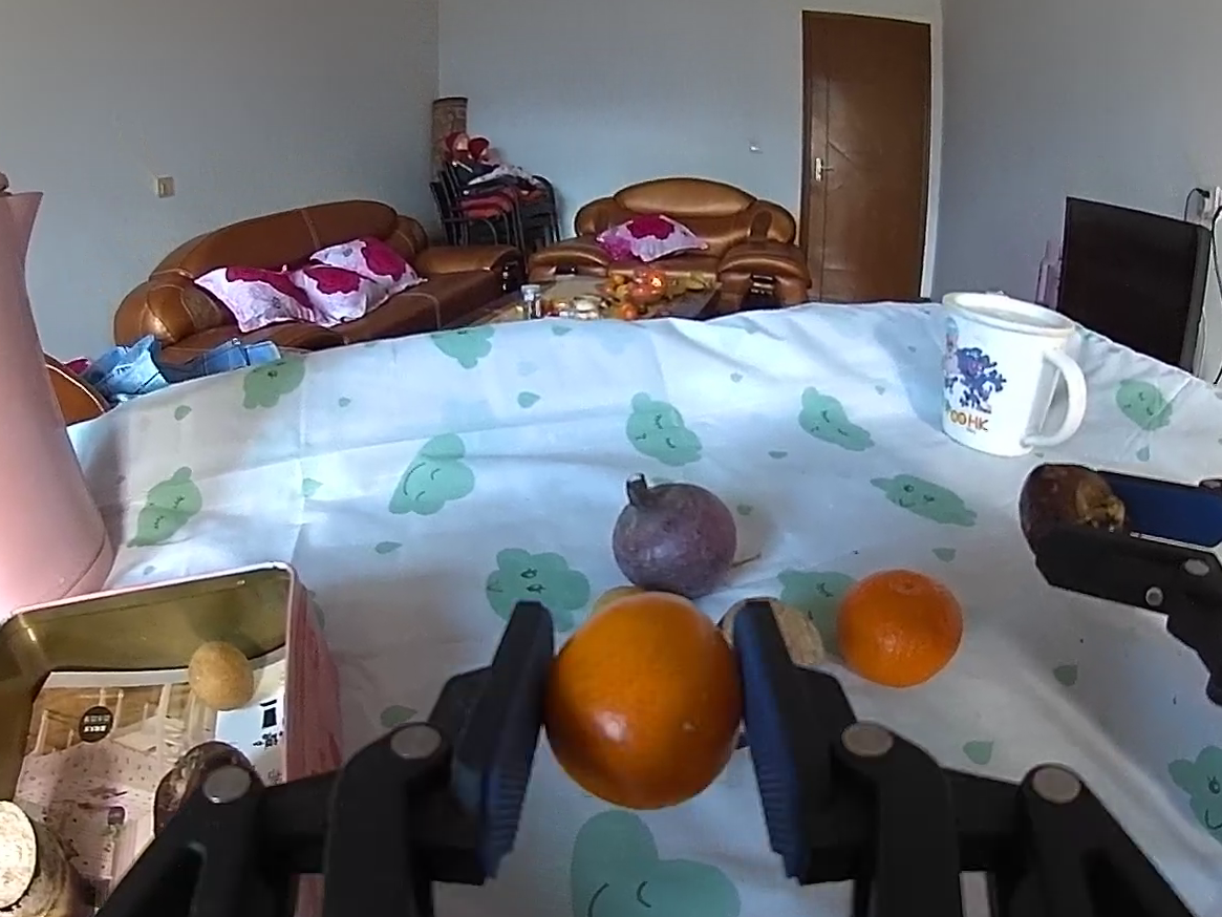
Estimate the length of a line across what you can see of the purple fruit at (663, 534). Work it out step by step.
Actual size: about 5.0 cm
Opposite edges: (615, 526), (735, 548)
Size in the image = sqrt((735 - 615)^2 + (548 - 526)^2) = 122 px
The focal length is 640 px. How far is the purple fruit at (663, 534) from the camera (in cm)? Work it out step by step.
Depth = focal length * actual size / size in the image = 640 * 5.0 / 122 = 26.2 cm
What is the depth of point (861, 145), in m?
3.802
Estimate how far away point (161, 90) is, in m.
1.857
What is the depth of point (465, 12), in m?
3.786
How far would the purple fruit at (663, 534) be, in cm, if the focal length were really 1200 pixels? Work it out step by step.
Depth = focal length * actual size / size in the image = 1200 * 5.0 / 122 = 49.2 cm
